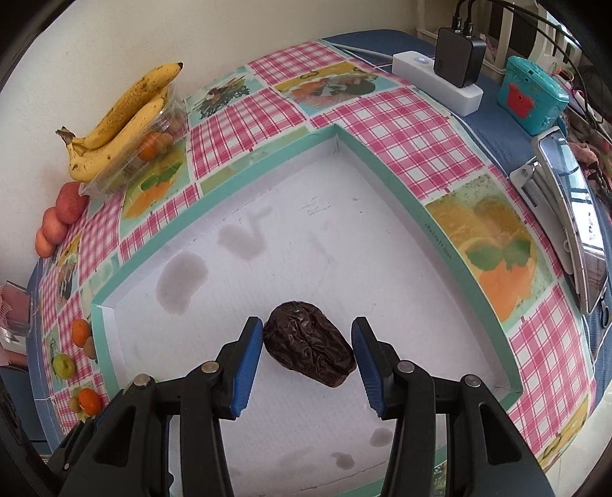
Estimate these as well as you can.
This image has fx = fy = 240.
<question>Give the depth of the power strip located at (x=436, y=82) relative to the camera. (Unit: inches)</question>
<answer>6.7</answer>
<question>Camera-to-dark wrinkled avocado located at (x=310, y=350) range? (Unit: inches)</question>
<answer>4.3</answer>
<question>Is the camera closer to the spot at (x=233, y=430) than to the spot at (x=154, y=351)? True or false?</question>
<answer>true</answer>
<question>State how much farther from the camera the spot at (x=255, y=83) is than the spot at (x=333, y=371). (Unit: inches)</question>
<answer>6.0</answer>
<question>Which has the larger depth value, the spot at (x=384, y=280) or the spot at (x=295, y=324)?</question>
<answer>spot at (x=384, y=280)</answer>
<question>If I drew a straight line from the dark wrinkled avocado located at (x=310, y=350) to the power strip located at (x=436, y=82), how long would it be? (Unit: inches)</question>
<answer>11.4</answer>
